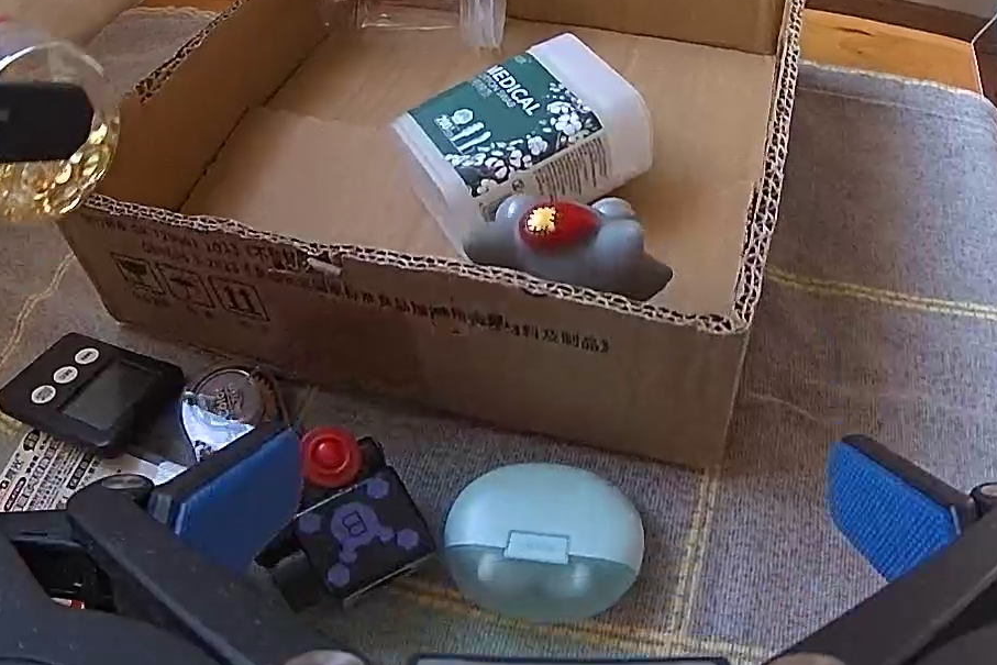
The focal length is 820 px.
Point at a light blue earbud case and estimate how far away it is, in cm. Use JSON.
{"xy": [544, 543], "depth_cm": 22.5}
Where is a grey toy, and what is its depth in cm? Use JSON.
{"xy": [575, 241], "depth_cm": 22.5}
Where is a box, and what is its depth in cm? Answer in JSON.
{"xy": [421, 340], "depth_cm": 24.6}
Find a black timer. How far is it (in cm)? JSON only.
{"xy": [97, 389], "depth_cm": 27.4}
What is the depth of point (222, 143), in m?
0.360
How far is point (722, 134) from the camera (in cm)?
36.5
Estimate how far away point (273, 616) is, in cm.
6.2
